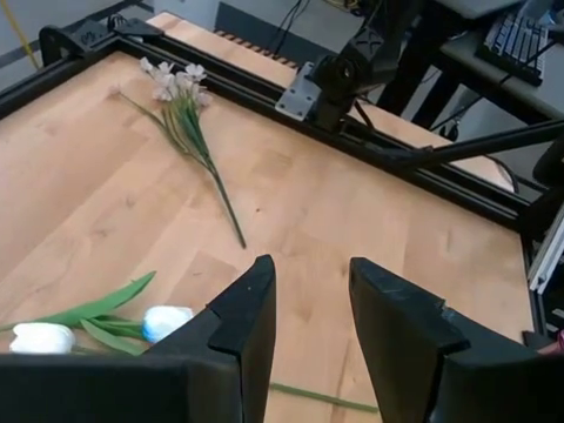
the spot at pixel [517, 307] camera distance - 20.3in.
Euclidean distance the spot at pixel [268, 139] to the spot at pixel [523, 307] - 17.1in.
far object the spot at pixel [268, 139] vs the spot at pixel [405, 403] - The spot at pixel [268, 139].
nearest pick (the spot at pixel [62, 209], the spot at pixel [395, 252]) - The spot at pixel [62, 209].
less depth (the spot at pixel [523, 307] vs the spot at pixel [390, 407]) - The spot at pixel [390, 407].
